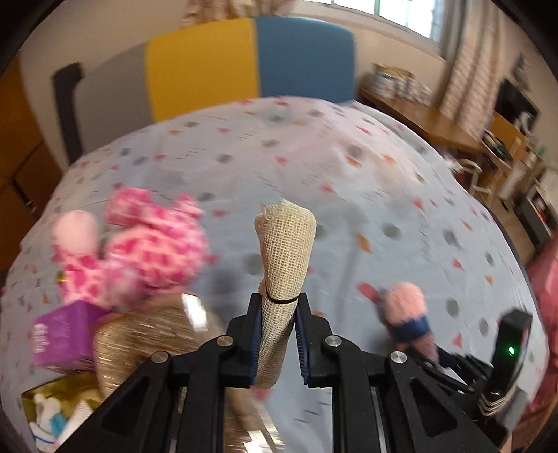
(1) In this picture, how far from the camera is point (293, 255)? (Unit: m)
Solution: 0.105 meters
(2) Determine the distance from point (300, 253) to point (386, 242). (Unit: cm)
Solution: 25.0 centimeters
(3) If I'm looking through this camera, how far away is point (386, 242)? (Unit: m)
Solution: 0.301 meters
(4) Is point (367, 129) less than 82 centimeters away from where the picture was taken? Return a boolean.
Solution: true
